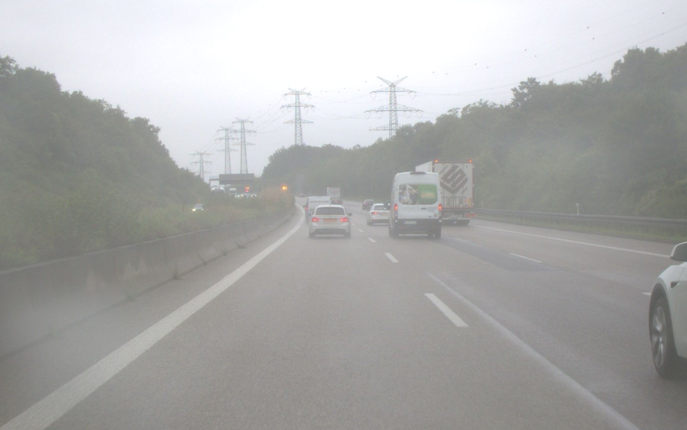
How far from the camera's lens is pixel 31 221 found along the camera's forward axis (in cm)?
1739

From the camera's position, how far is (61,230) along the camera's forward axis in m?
17.5

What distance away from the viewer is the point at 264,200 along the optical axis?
2465 inches

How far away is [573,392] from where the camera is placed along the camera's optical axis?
430 inches

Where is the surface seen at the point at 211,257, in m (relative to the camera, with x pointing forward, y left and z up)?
(32.43, 3.12, -0.99)

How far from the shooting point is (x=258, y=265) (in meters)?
32.6

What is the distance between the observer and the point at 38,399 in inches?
409

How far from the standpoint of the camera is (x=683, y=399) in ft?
34.4

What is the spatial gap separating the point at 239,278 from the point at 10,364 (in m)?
14.4

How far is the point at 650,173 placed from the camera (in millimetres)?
73460

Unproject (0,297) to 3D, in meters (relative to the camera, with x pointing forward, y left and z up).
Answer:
(13.13, 3.29, -0.79)

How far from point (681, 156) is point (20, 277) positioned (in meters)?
62.6

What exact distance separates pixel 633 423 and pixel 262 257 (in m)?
27.7

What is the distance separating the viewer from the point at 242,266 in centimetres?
3176

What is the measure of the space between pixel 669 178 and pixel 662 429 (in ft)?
208

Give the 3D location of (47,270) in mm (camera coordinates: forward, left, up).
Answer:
(15225, 3297, -612)

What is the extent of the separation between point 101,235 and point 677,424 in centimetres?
1062
